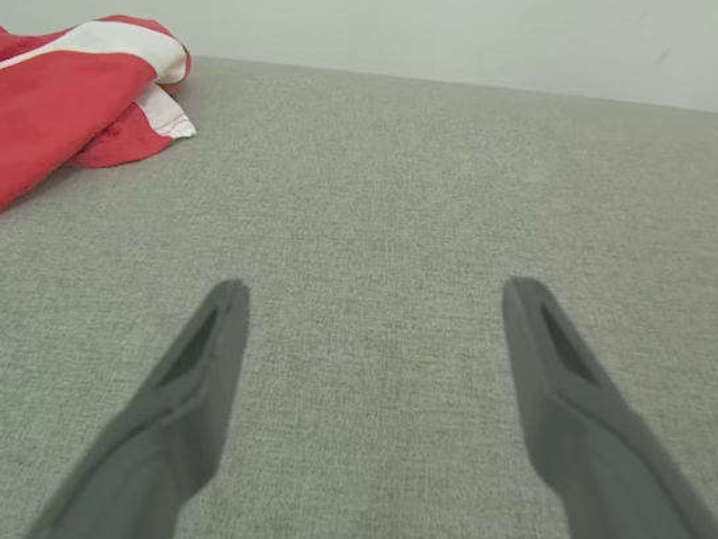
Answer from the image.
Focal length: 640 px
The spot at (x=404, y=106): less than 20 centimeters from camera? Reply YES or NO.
NO
